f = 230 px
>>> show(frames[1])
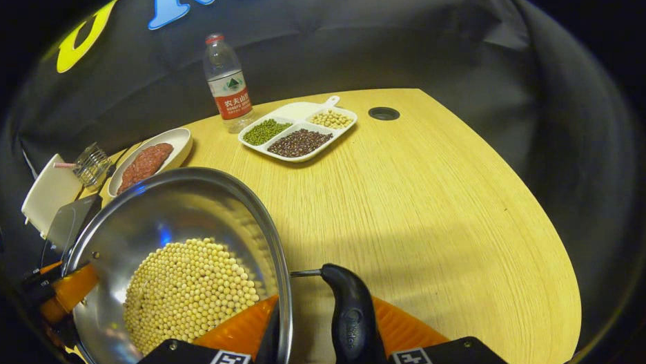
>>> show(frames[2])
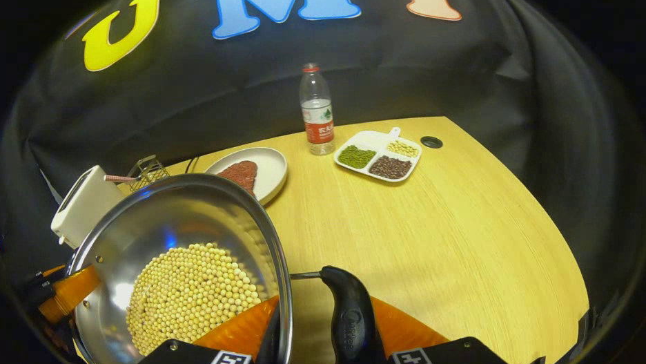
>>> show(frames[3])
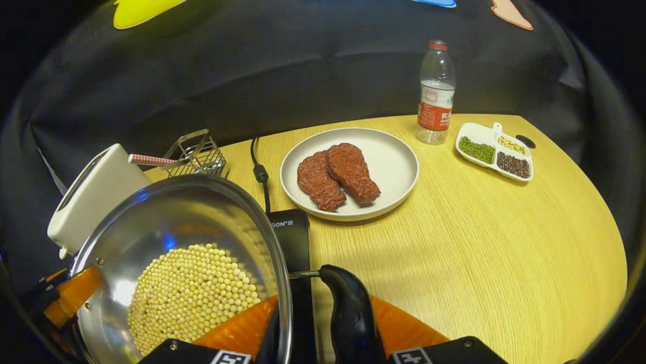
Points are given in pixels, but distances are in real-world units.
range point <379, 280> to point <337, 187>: 14.9 cm
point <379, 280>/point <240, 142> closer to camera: point <379, 280>
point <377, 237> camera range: 25.9 cm
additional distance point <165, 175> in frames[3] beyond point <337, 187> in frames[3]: 10.3 cm
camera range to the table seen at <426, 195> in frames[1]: 21.6 cm
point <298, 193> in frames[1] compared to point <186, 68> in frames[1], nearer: point <298, 193> in frames[1]
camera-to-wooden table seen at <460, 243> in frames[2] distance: 27.1 cm
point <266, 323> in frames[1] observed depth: 9.0 cm
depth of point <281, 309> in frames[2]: 9.3 cm
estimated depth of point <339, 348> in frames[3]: 7.6 cm
